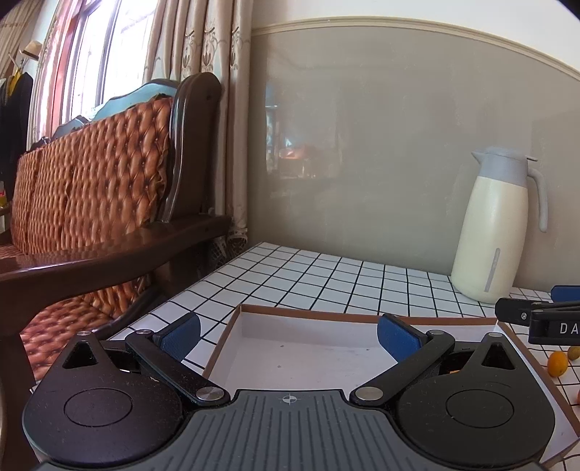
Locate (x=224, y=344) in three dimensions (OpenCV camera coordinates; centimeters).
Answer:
(-6.1, 8.8, 24.0)

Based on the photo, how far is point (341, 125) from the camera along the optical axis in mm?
547

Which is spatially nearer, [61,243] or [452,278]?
[452,278]

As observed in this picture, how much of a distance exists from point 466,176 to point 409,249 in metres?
0.211

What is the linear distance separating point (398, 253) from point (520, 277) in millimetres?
324

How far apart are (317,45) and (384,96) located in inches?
8.09

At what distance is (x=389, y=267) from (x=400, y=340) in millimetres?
463

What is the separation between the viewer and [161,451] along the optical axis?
38 millimetres

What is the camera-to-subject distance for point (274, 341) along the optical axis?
30.1cm

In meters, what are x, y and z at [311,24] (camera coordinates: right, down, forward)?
(0.053, -0.544, 0.486)

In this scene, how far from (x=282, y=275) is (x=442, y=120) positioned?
46.6cm

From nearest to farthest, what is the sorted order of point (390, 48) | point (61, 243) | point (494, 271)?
1. point (494, 271)
2. point (390, 48)
3. point (61, 243)

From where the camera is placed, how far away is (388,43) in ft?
1.457

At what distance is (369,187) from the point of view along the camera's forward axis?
565 mm

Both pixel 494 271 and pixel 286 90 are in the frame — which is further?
pixel 286 90

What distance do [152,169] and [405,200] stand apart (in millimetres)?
544

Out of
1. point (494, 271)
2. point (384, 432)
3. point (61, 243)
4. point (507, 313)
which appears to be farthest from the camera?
point (61, 243)

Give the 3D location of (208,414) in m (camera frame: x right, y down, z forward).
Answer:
(-0.018, 0.038, 0.052)

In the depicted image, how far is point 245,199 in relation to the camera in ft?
2.142

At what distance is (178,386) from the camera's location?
0.062 metres

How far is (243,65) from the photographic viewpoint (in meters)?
0.533

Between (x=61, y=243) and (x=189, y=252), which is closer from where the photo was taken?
(x=189, y=252)

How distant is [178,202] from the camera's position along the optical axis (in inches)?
20.56
